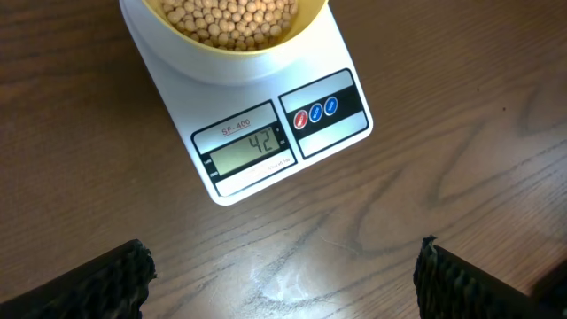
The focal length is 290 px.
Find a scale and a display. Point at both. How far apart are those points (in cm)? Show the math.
Scale: pixel (262, 127), depth ≈ 22.4 cm
Display: pixel (259, 144), depth ≈ 22.5 cm
Difference across the image ≈ 1.4 cm
Depth difference = 22.5 - 22.4 = 0.1 cm
Straight-line distance = √(difference across the image² + depth difference²) = √(1.4² + 0.1²) = 1.4 cm
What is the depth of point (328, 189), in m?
0.257
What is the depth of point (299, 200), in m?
0.250
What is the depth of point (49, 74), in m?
0.207
